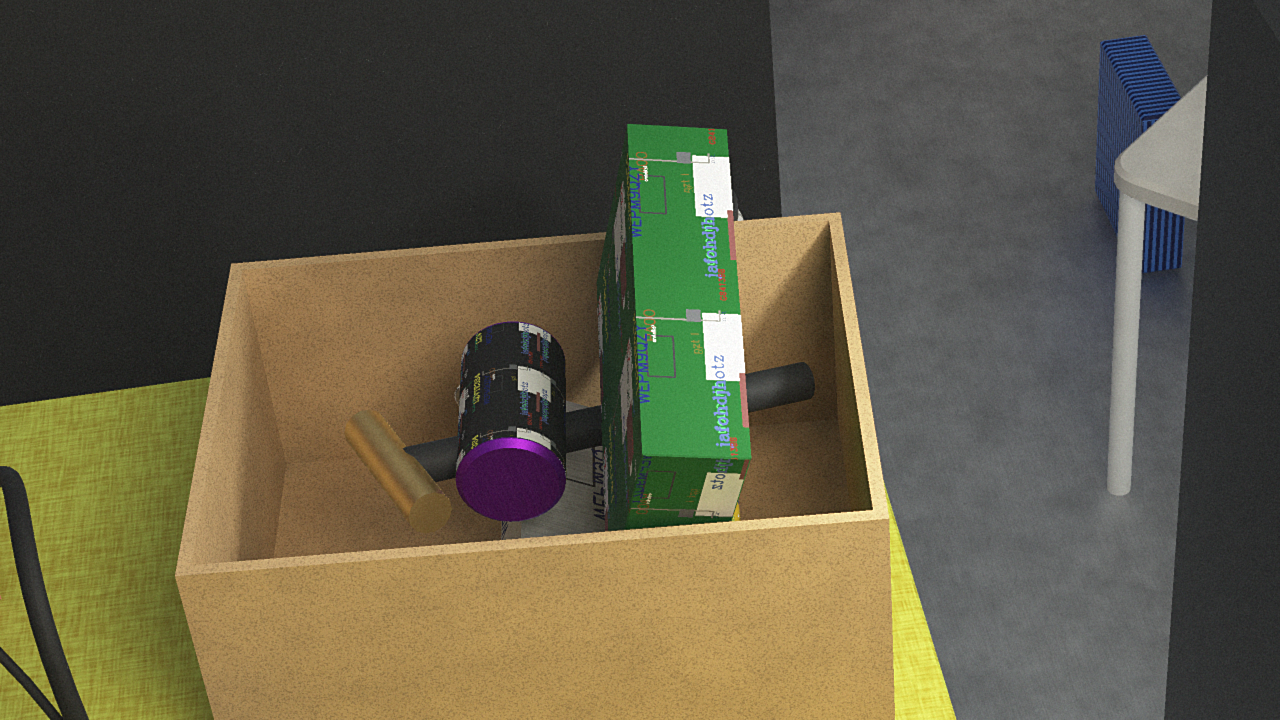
If I'm looking through this camera, how far away is the can located at (512, 422) (centimeters)? Reply in plain English. The depth is 146 centimetres.
Length of the straight line joining the can located at (512, 422) and the box located at (671, 335) (centimeters)? Reply in plain English. ~14 centimetres
In this picture, how far from the camera is the box located at (671, 335) (centimeters)? Reply in plain English. Its depth is about 137 centimetres.
depth of the point at (570, 442)
Report lengths in centimeters. Reply in plain English. 151 centimetres from the camera.
If you measured from the camera, would the point at (947, 656) or the point at (882, 684) be closer? Reply in plain English. The point at (882, 684), it seems.
How far into the scene is the point at (645, 540), counting from the camera (centimeters)? Reply in plain English. Roughly 137 centimetres from the viewpoint.
Check: the point at (377, 592) nearer than 66 centimetres to camera? Yes or no? no
